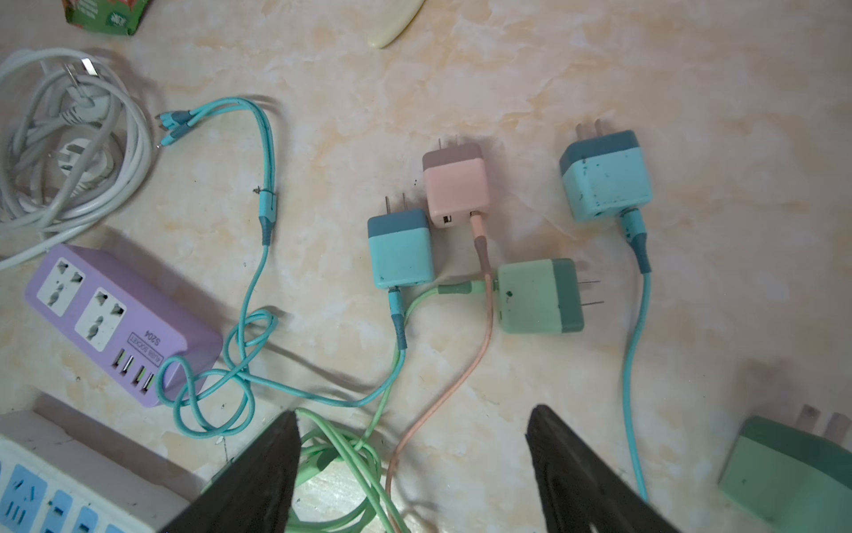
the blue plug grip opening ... 4.1 centimeters
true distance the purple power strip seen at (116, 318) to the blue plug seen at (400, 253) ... 21.3 centimeters
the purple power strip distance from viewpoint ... 21.6 centimeters
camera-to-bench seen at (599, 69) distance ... 22.5 centimeters
